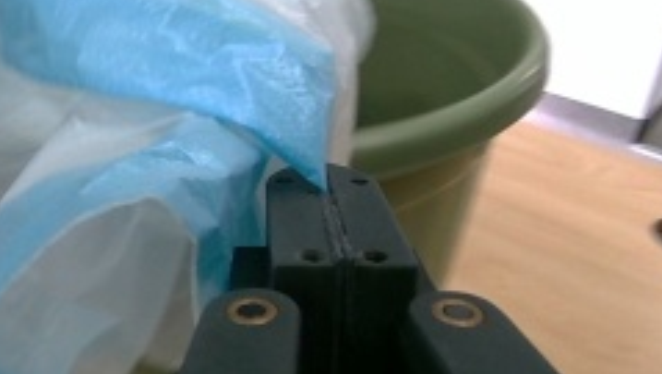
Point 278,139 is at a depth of 11 cm.
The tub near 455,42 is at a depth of 27 cm.
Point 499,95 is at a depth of 17 cm.
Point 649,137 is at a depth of 181 cm.
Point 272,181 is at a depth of 11 cm.
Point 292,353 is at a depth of 6 cm.
